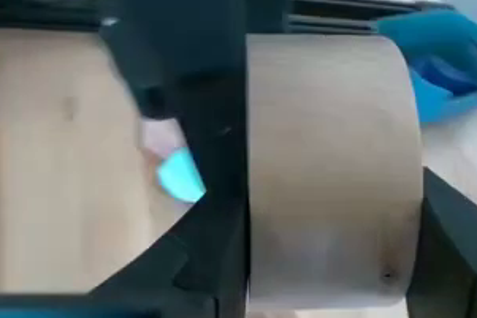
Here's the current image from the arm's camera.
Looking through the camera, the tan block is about 89 mm away.
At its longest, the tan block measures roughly 52 mm.
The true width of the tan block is 30 mm.
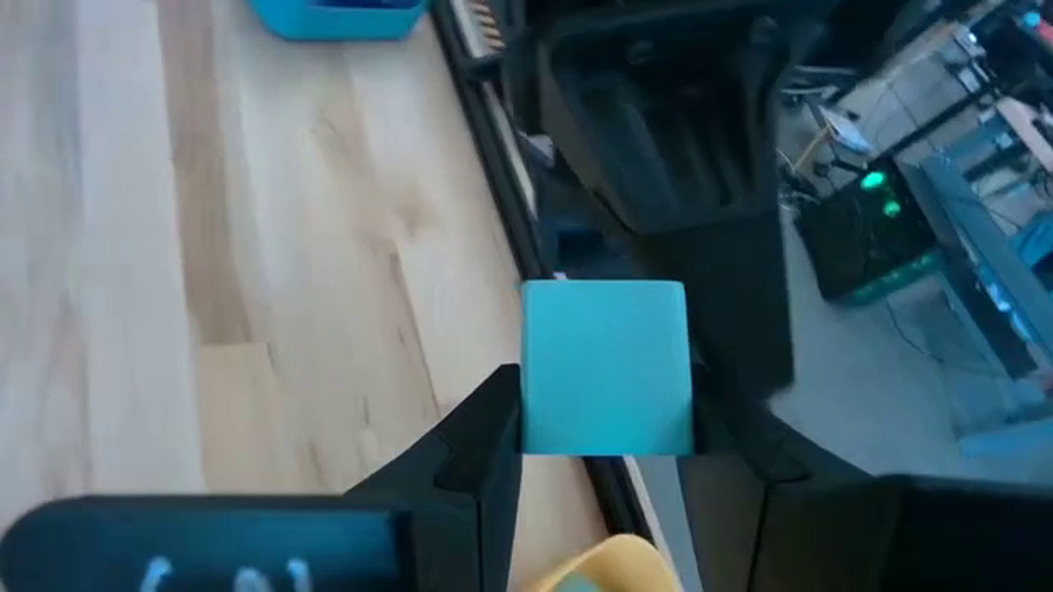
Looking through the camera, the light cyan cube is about 94 mm away.
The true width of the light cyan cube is 30 mm.
